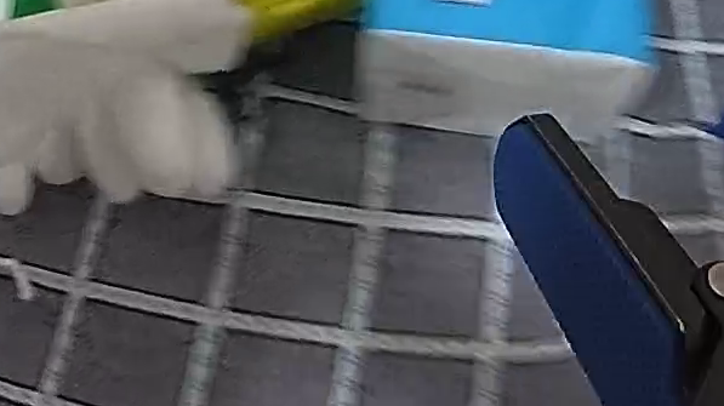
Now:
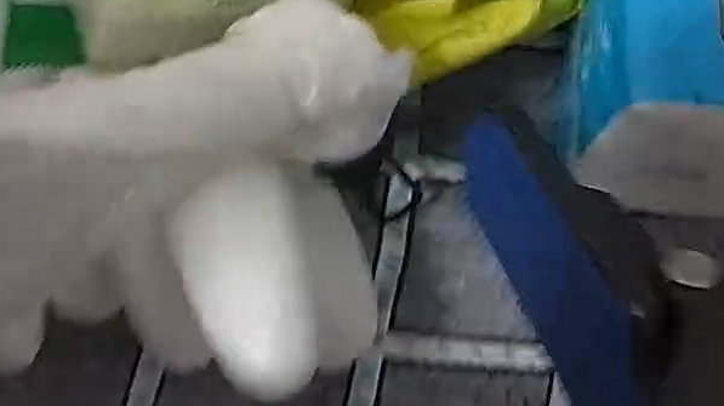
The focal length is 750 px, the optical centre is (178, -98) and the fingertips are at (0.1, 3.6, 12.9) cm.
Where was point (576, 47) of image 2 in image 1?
[364, 15]
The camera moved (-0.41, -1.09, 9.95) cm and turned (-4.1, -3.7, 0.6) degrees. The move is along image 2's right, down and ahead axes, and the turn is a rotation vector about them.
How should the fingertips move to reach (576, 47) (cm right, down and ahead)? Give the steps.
In image 1: (364, 15)
Lens distortion: too large to triangulate
Depth ≈ 13.5 cm
Right of the camera ≈ 8.1 cm
Down from the camera ≈ 3.0 cm
From the fingertips = (right, down, depth) − fingertips = (8.1, 3.0, 13.5) − (0.1, 3.6, 12.9) = (8.0, -0.6, 0.6) cm
Between the fingers? no
